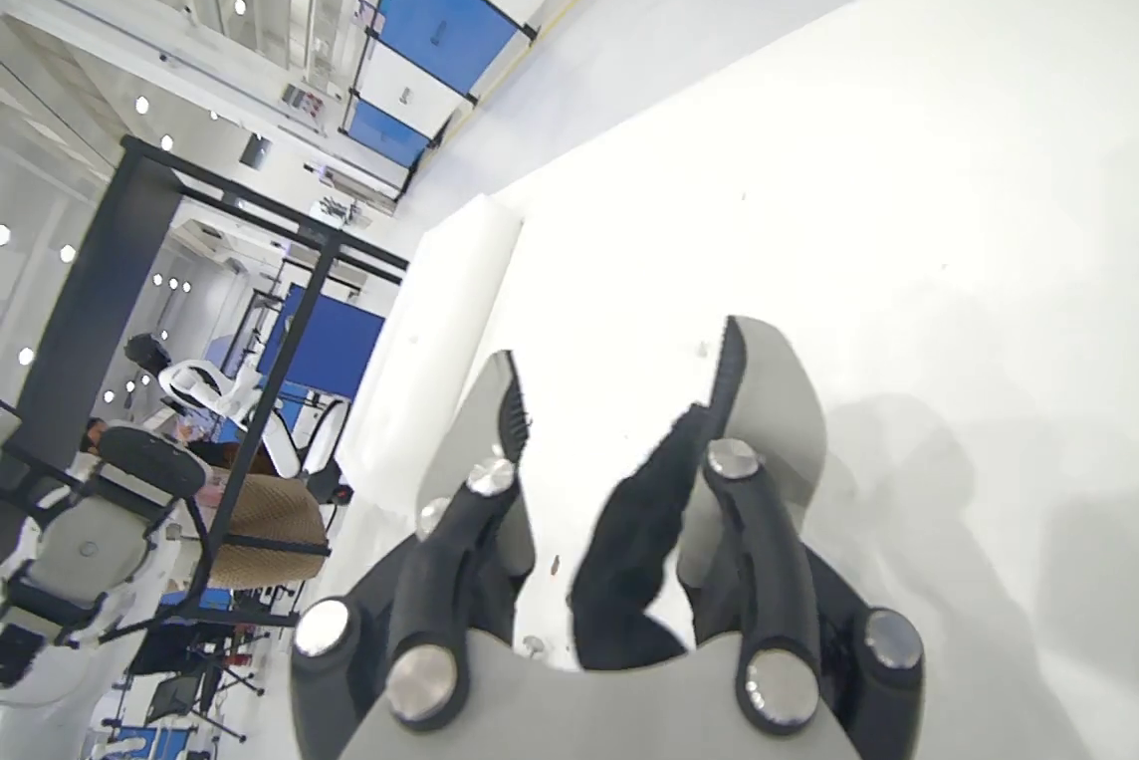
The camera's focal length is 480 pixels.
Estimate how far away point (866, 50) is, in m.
0.20
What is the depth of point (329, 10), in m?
4.39
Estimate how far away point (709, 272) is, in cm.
23.8
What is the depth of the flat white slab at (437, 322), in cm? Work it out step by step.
Real size ≈ 29.3 cm
Opposite edges: (367, 501), (488, 197)
Apparent size = sqrt((488 - 367)^2 + (501 - 197)^2) = 327 px
Depth = focal length * real size / apparent size = 480 * 29.3 / 327 = 43.0 cm
